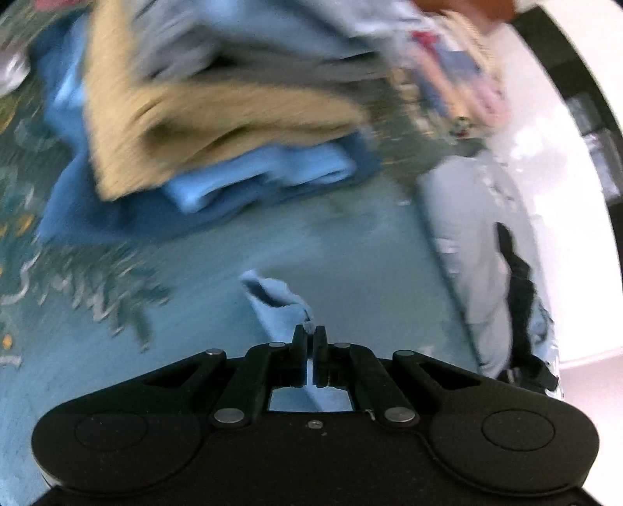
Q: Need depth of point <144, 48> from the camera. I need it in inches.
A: 3.5 inches
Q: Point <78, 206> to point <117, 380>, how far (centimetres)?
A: 10.4 centimetres
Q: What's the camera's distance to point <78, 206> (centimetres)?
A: 12.0 centimetres
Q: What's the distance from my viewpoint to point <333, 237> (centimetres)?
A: 29.7 centimetres
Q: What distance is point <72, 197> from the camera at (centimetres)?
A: 11.8 centimetres
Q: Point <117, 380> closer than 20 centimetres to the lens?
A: yes
